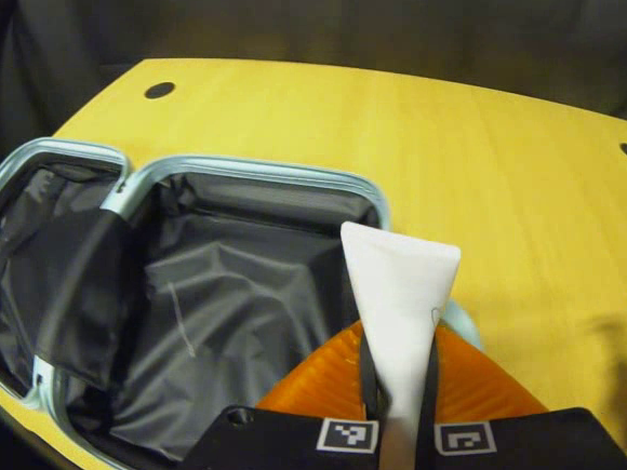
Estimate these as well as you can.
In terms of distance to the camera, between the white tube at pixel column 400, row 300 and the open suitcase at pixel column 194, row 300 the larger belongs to the open suitcase.
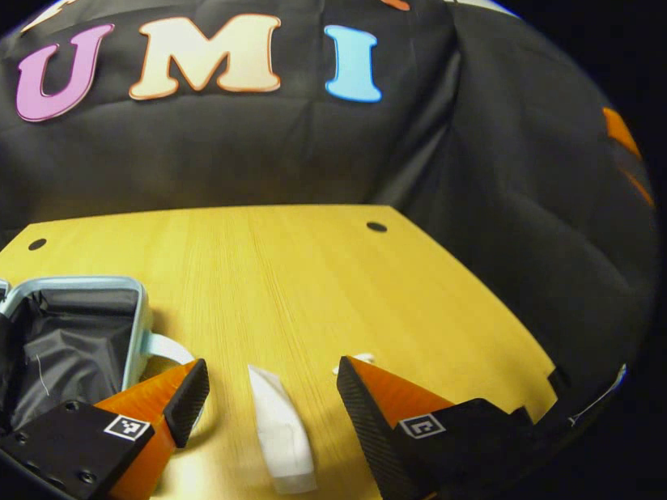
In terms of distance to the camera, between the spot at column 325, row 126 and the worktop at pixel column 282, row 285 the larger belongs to the spot at column 325, row 126.
